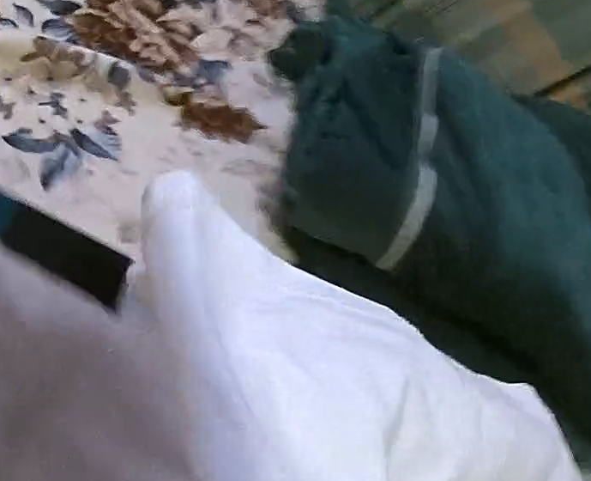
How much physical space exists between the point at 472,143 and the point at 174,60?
0.36 m

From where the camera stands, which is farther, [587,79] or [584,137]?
[587,79]

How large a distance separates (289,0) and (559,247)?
23.87 inches

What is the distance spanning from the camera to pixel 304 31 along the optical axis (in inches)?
30.48

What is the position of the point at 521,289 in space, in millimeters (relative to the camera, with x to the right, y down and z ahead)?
(243, 44, 528)

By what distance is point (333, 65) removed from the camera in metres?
0.70

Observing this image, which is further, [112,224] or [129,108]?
[129,108]

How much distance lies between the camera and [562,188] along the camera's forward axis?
65.8cm

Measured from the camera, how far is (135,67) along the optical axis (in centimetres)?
54.2

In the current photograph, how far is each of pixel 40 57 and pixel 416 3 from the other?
935 millimetres

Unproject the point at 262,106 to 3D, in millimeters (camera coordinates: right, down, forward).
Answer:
(-42, -174, 660)

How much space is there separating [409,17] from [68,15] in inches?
34.93

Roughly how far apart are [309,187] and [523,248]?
0.788 feet

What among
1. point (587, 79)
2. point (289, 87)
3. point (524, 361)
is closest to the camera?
point (524, 361)

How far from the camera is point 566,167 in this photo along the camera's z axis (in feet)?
2.32

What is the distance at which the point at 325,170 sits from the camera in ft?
1.80

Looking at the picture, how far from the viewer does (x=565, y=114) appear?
0.91 meters

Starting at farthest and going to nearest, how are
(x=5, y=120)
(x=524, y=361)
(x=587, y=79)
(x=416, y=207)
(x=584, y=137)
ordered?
(x=587, y=79) → (x=584, y=137) → (x=524, y=361) → (x=416, y=207) → (x=5, y=120)

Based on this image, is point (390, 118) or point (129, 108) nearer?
point (129, 108)

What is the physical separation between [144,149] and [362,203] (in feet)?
0.73

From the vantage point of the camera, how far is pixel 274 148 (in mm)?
641

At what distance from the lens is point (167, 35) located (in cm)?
60.2

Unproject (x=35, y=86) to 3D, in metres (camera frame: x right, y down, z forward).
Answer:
(-0.242, -0.161, 0.442)
